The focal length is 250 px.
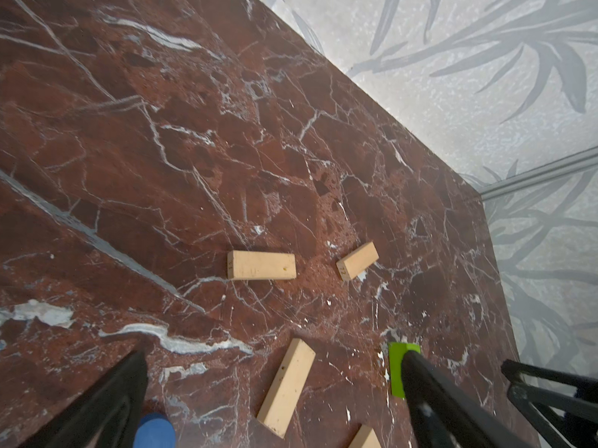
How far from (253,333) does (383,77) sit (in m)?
0.543

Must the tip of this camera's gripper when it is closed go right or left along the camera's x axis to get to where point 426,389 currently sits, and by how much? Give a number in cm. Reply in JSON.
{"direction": "right", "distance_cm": 4.9}

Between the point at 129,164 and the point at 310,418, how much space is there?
291mm

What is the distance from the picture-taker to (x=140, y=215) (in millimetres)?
208

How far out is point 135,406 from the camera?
0.270 ft

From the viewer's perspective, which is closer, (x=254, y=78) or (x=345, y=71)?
(x=254, y=78)

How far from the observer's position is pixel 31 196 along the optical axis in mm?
165

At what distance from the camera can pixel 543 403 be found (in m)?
0.228

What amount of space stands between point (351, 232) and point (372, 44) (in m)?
0.356

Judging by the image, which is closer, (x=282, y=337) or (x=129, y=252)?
(x=129, y=252)

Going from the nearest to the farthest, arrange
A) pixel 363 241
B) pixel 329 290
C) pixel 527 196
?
pixel 329 290
pixel 363 241
pixel 527 196

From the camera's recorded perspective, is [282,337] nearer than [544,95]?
Yes

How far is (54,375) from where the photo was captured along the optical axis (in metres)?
0.150

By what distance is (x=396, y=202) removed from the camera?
1.615ft

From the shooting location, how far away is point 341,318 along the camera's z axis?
0.323 meters

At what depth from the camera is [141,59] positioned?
0.246m

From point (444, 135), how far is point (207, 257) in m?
0.683

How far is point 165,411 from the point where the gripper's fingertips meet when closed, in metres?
0.153

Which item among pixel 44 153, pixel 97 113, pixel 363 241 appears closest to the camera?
pixel 44 153

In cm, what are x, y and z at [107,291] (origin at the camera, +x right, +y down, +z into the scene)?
(-14.6, 4.8, 17.9)

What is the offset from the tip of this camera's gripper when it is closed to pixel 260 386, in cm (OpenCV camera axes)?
(-2.7, 9.3, 14.3)

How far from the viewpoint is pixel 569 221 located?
27.70 inches

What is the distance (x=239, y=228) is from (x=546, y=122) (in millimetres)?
772

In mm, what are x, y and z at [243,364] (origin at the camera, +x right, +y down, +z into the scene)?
(-52, 123, 231)

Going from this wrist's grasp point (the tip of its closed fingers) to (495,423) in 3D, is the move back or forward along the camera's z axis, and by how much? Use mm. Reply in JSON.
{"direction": "back", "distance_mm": 27}

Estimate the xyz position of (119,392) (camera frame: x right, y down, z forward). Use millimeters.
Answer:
(-56, 49, 74)

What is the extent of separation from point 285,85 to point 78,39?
251mm
